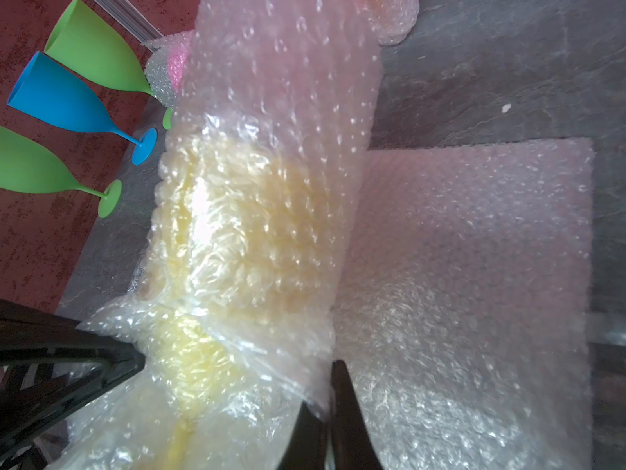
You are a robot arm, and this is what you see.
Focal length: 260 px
how much further is the surface at (x=50, y=308) than the surface at (x=72, y=80) from the cam
Roughly is fine.
about 149 mm
